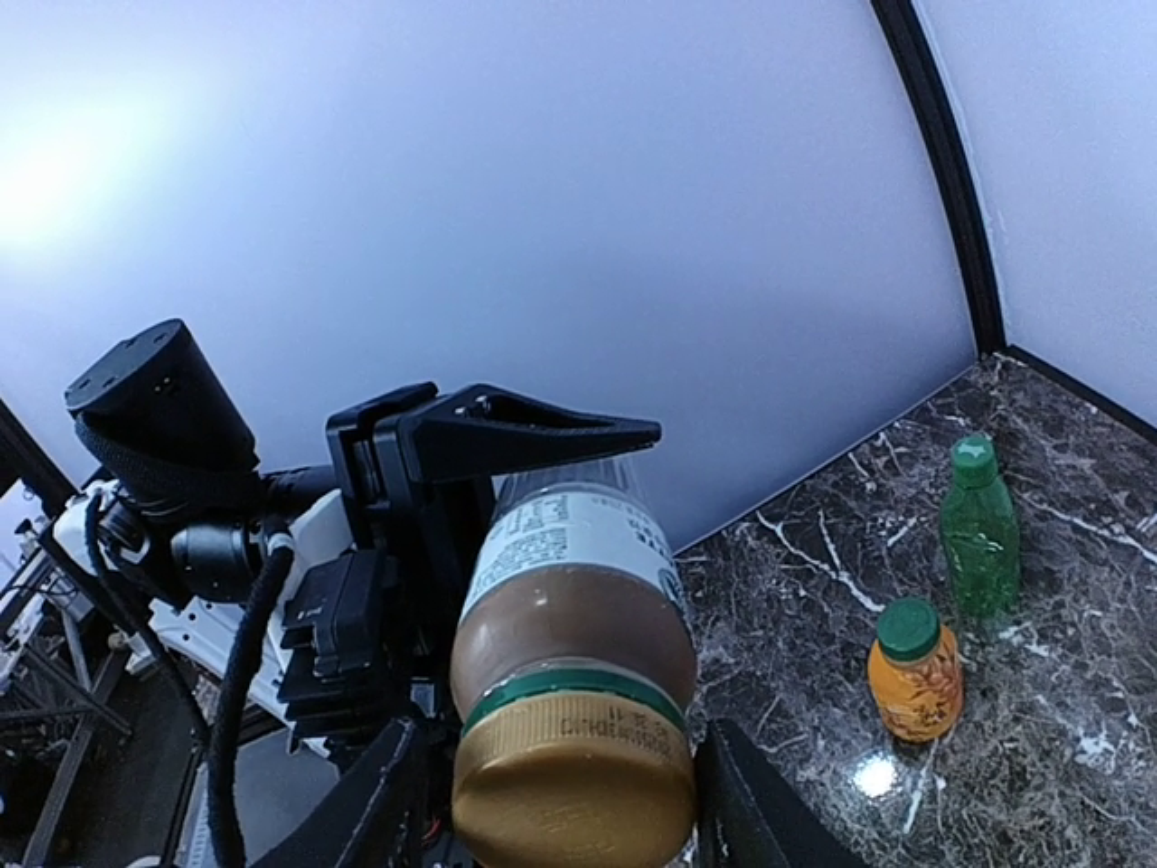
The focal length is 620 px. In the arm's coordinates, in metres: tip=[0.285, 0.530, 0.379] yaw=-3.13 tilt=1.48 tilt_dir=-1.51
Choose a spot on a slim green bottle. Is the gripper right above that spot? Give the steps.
Slim green bottle: pixel (978, 516)
Where the gripper would land: (563, 750)
Offset right in the picture ≈ 0.175 m
Offset up in the picture ≈ 0.211 m
Picture right, in the arm's axes = (cos(yaw), sin(yaw)) = (cos(-3.13), sin(-3.13)) = (-1.000, -0.012)
Picture up, in the arm's axes = (-sin(yaw), cos(yaw)) = (0.012, -1.000)
Move = offset right × picture right + offset up × picture up = 0.175 × (-1.000, -0.012) + 0.211 × (0.012, -1.000) = (-0.172, -0.213) m
Target = tip + move = (0.285, 0.530) + (-0.172, -0.213) = (0.113, 0.317) m
Length of the move = √((-0.172)² + (-0.213)²) = 0.274 m
Lined up (within 0.02 m)? 0.274 ≥ 0.02, so no
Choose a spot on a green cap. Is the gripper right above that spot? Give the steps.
Green cap: pixel (906, 628)
Where the gripper would land: (563, 750)
Offset right in the picture ≈ 0.095 m
Offset up in the picture ≈ 0.158 m
Picture right, in the arm's axes = (cos(yaw), sin(yaw)) = (cos(-3.13), sin(-3.13)) = (-1.000, -0.012)
Picture up, in the arm's axes = (-sin(yaw), cos(yaw)) = (0.012, -1.000)
Move = offset right × picture right + offset up × picture up = 0.095 × (-1.000, -0.012) + 0.158 × (0.012, -1.000) = (-0.093, -0.159) m
Target = tip + move = (0.285, 0.530) + (-0.093, -0.159) = (0.192, 0.371) m
Length of the move = √((-0.093)² + (-0.159)²) = 0.184 m
Lined up (within 0.02 m)? 0.184 ≥ 0.02, so no
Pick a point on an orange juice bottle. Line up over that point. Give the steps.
Orange juice bottle: pixel (913, 664)
Where the gripper would land: (563, 750)
Offset right in the picture ≈ 0.092 m
Offset up in the picture ≈ 0.142 m
Picture right, in the arm's axes = (cos(yaw), sin(yaw)) = (cos(-3.13), sin(-3.13)) = (-1.000, -0.012)
Picture up, in the arm's axes = (-sin(yaw), cos(yaw)) = (0.012, -1.000)
Move = offset right × picture right + offset up × picture up = 0.092 × (-1.000, -0.012) + 0.142 × (0.012, -1.000) = (-0.090, -0.143) m
Target = tip + move = (0.285, 0.530) + (-0.090, -0.143) = (0.195, 0.387) m
Length of the move = √((-0.090)² + (-0.143)²) = 0.169 m
Lined up already (within 0.02 m)? 0.169 ≥ 0.02, so no
